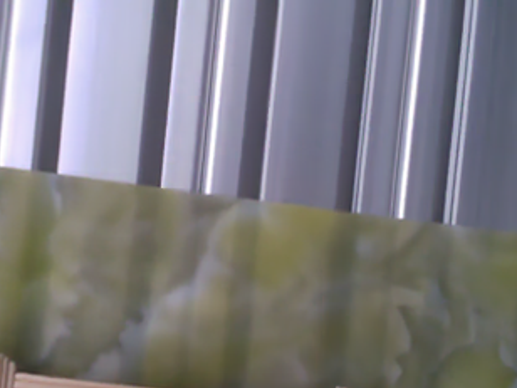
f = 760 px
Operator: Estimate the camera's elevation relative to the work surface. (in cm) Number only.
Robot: 29.8
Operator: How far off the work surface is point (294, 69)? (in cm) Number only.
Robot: 0.0
